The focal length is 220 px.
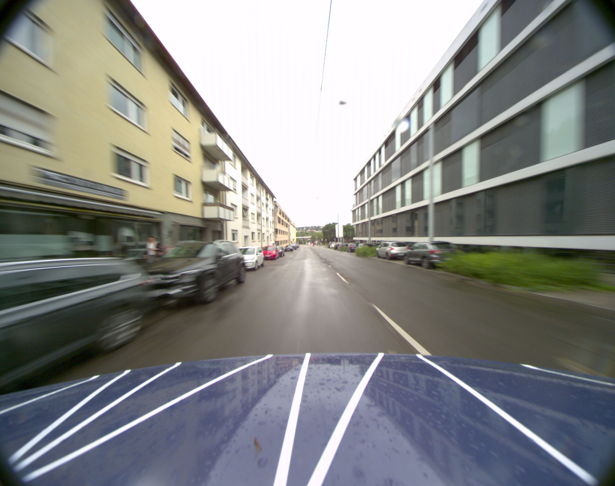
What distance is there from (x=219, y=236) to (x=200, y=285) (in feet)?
50.8

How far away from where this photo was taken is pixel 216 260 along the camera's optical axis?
675 cm

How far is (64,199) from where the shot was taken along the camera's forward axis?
6.95 meters

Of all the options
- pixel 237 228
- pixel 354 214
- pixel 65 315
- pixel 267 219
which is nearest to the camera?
pixel 65 315

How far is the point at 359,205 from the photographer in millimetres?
47322

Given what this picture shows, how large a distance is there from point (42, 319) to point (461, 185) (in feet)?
68.4

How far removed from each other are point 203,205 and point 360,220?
36.2 meters

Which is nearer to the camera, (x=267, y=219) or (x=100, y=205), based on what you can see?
(x=100, y=205)

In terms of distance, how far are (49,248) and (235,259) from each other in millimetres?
5285

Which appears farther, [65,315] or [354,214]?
[354,214]

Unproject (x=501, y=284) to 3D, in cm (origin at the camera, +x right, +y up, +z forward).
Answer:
(654, -134, 734)

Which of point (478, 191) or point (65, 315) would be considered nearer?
point (65, 315)

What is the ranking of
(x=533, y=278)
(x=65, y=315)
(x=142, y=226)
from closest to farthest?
(x=65, y=315) < (x=533, y=278) < (x=142, y=226)

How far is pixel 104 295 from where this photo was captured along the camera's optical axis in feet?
10.9

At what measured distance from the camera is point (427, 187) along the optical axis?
2091 centimetres

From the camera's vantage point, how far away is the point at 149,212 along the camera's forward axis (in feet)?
34.9

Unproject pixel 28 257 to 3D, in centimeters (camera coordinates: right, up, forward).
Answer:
(-776, -35, 597)

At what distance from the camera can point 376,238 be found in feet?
117

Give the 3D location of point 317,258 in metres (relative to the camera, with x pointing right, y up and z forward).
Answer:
(0.90, -1.32, 21.82)

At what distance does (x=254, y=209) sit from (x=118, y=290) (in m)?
29.1

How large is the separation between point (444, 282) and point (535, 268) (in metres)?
3.47

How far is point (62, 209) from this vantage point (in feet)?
22.4

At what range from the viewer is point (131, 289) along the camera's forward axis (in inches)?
153
